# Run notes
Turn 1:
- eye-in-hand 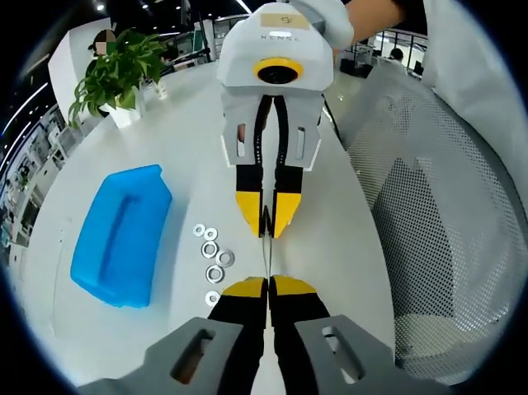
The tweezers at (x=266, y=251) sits 16.8 cm from the camera.
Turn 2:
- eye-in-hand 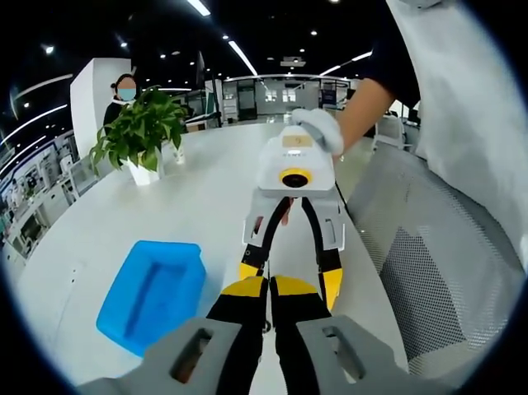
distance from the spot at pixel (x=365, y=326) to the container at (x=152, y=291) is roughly 29.5 cm
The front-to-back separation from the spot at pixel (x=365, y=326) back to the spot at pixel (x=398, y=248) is 6.8 cm.
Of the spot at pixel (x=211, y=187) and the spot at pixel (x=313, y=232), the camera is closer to the spot at pixel (x=313, y=232).
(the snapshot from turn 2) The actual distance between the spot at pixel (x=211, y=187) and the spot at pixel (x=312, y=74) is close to 629.3 cm.
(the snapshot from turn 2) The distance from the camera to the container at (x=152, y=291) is 19.2 cm.
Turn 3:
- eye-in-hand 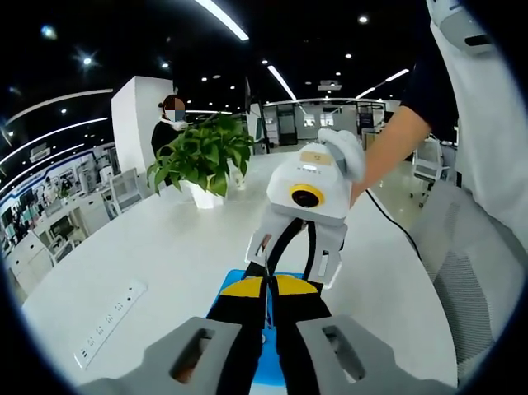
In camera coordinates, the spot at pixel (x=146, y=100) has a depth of 220.5 cm.
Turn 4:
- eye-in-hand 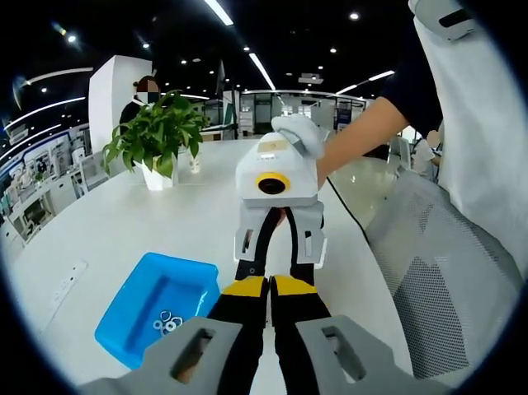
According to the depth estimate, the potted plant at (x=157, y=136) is 37.5 cm from the camera.
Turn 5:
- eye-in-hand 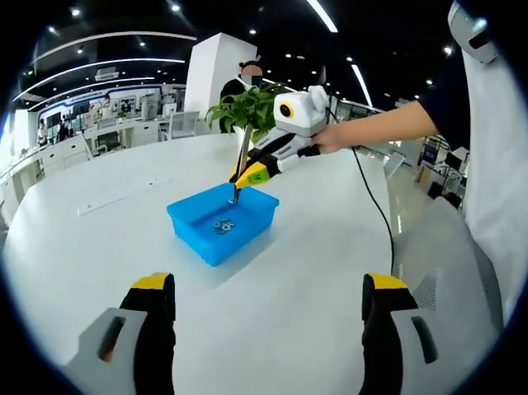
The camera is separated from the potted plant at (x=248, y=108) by 59.0 cm.
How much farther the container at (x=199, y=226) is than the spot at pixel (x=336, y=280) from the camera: 6.6 cm.
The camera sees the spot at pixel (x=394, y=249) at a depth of 30.6 cm.
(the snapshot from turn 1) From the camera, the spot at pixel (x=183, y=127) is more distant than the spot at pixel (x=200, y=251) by 17.0 cm.
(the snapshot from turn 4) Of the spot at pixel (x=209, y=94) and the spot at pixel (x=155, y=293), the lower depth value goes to the spot at pixel (x=155, y=293).
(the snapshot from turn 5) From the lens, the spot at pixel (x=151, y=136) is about 202.1 cm away.
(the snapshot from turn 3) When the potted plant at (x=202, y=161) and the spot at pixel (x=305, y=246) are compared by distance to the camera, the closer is the spot at pixel (x=305, y=246).
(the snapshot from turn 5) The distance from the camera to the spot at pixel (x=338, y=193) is 53.0 cm.
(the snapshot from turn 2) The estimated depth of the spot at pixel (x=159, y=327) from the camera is 14.6 cm.
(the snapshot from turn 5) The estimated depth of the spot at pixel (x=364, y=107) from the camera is 434.3 cm.
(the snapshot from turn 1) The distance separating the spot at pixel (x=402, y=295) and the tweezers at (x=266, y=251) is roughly 17.2 cm.
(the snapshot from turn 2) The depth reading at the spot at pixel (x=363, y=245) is 25.7 cm.
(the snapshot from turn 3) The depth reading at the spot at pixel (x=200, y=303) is 24.7 cm.
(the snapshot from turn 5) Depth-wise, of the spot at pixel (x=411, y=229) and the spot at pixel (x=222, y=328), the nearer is the spot at pixel (x=222, y=328).
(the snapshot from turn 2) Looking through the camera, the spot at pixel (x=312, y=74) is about 478.0 cm away.
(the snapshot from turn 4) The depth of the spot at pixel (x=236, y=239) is 17.9 cm.
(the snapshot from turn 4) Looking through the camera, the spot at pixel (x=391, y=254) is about 24.6 cm away.
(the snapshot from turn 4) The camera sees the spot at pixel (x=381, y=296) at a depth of 18.9 cm.
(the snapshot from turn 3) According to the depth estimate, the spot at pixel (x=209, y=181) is 53.6 cm from the camera.
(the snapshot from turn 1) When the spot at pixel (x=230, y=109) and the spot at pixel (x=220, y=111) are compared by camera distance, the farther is the spot at pixel (x=220, y=111).
